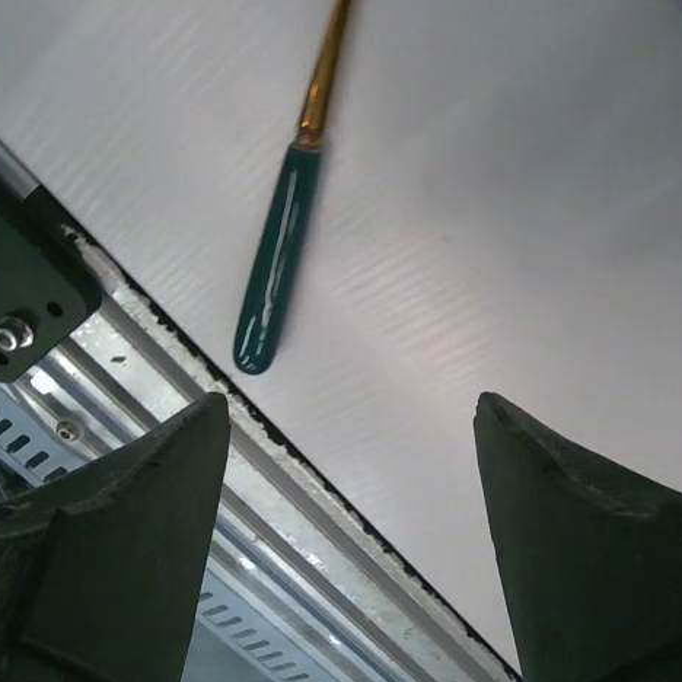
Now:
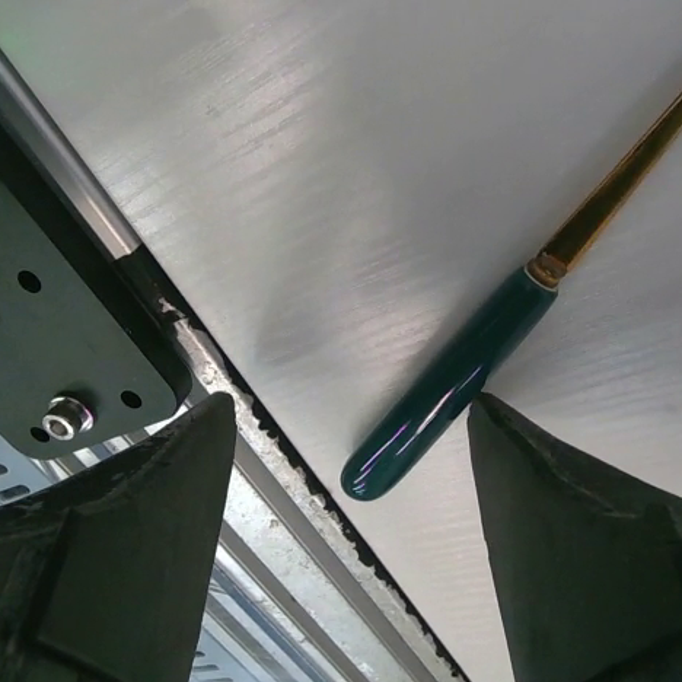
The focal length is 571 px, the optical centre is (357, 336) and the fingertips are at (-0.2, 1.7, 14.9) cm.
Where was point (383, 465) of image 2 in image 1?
[258, 336]
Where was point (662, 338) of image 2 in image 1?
[413, 166]
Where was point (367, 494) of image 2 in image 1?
[255, 368]
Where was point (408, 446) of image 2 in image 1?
[269, 313]
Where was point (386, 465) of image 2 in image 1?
[260, 336]
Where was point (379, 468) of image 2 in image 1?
[255, 340]
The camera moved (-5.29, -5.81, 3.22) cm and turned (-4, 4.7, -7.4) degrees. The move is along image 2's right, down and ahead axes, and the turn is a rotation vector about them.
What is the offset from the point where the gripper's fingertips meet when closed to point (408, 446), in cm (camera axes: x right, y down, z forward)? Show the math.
Match in image 1: (269, 313)
Lens distortion: small
Corrected for the turn = (269, 313) rotated by (4, -4.7, 7.4) degrees = (226, 258)
Shift in y = 258 - 446 = -188 px
Pixels from centre = 258 - 336 = -78 px
Depth = (focal length * move down - pixels from centre * move ahead) / shift = (571 * (-5.81) - (-78) * 3.22) / (-188) = (-3317.51 - (-251.16)) / (-188) = -3066.35 / (-188) = 16.3 cm
Right of the camera = (x - centre x) * depth / focal length = (408 - 357) * 16.3 / 571 = 1.5 cm
Down from the camera = (y - centre y) * depth / focal length = (446 - 336) * 16.3 / 571 = 3.1 cm
Offset = (right, down, depth) - fingertips = (1.5, 3.1, 16.3) - (-0.2, 1.7, 14.9) = (1.7, 1.4, 1.4) cm
Is that point where the fingertips would close? no
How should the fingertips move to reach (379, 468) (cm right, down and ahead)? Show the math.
Match in image 1: (255, 340)
Lens distortion: small
Corrected for the turn = (255, 340) rotated by (4, -4.7, 7.4) degrees = (209, 283)
Shift in y = 283 - 468 = -185 px
Pixels from centre = 283 - 336 = -53 px
Depth = (focal length * move down - pixels from centre * move ahead) / shift = (571 * (-5.81) - (-53) * 3.22) / (-185) = (-3317.51 - (-170.66)) / (-185) = -3146.85 / (-185) = 17.0 cm
Right of the camera = (x - centre x) * depth / focal length = (379 - 357) * 17.0 / 571 = 0.7 cm
Down from the camera = (y - centre y) * depth / focal length = (468 - 336) * 17.0 / 571 = 3.9 cm
Offset = (right, down, depth) - fingertips = (0.7, 3.9, 17.0) - (-0.2, 1.7, 14.9) = (0.9, 2.2, 2.1) cm
Is that point where the fingertips would close? no
